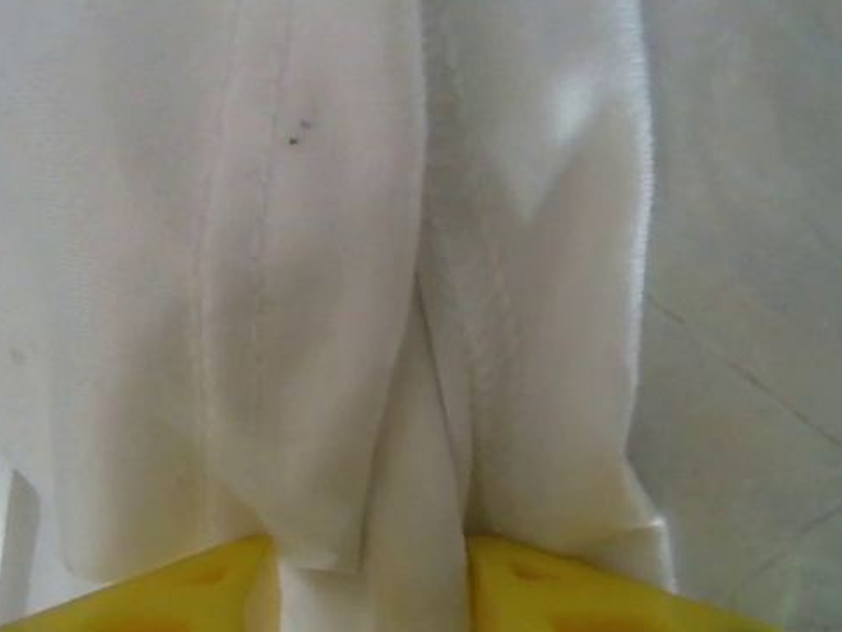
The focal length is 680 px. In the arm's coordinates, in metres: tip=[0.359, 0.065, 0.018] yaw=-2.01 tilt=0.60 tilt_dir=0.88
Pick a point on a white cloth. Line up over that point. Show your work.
White cloth: at (236, 207)
Going straight down, the gripper lands at: (369, 572)
Offset right in the image ≈ -0.018 m
Offset up in the image ≈ 0.049 m
Image right, in the arm's axes = (cos(yaw), sin(yaw)) = (cos(-2.01), sin(-2.01)) = (-0.425, -0.905)
Image up, in the arm's axes = (-sin(yaw), cos(yaw)) = (0.905, -0.425)
Move = offset right × image right + offset up × image up = -0.018 × (-0.425, -0.905) + 0.049 × (0.905, -0.425) = (0.052, -0.005) m
Target = tip + move = (0.359, 0.065) + (0.052, -0.005) = (0.411, 0.060) m
Distance to move = √(0.052² + (-0.005)²) = 0.052 m
Lined up already (within 0.02 m)? 0.052 ≥ 0.02, so no
